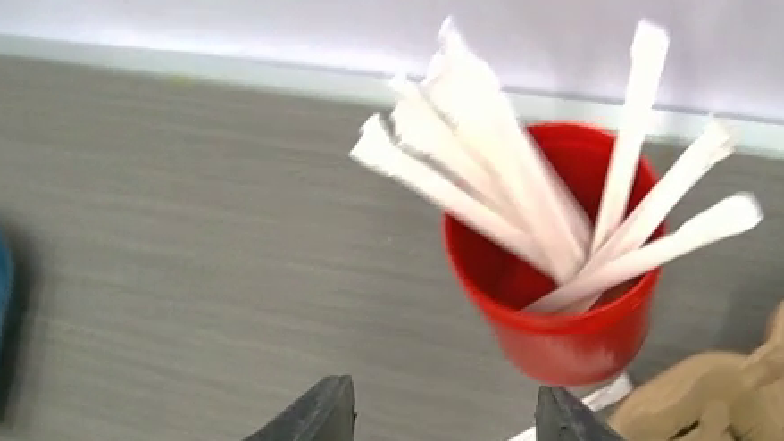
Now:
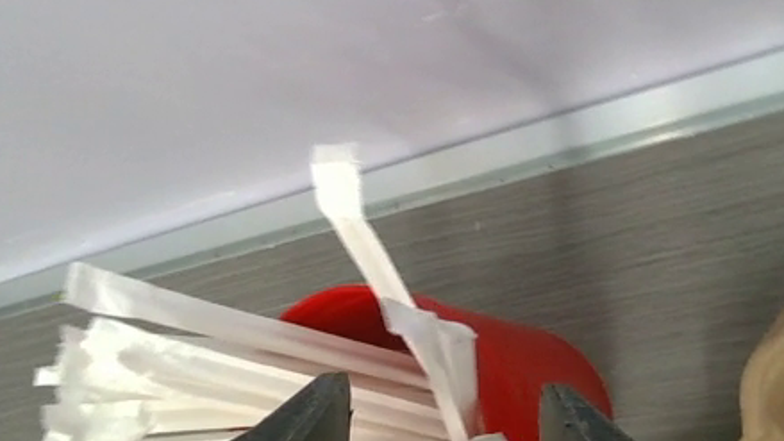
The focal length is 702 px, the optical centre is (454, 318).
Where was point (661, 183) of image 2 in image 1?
[740, 182]
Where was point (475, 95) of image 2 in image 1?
hidden
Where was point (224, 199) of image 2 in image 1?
[381, 60]
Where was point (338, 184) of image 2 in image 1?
[654, 48]
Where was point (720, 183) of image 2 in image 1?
[781, 198]
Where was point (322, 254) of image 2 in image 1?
hidden
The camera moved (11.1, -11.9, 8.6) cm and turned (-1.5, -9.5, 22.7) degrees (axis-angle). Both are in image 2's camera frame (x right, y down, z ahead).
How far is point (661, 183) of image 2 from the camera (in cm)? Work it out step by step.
Match in image 1: (740, 182)
Lens distortion: small
Without the rotation = (740, 182) rotated by (1.5, 9.5, -22.7) degrees = (798, 19)
Disparity in y = 19 - 183 = -164 px
Pixels from centre = 19 - 318 = -299 px
Depth = (focal length * move down - pixels from centre * move ahead) / disparity = (702 * (-11.9) - (-299) * 8.6) / (-164) = (-8353.8 - (-2571.4)) / (-164) = -5782.4 / (-164) = 35.3 cm
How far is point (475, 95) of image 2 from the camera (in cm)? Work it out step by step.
Match in image 1: hidden, so can't triangulate
Depth: about 37.4 cm
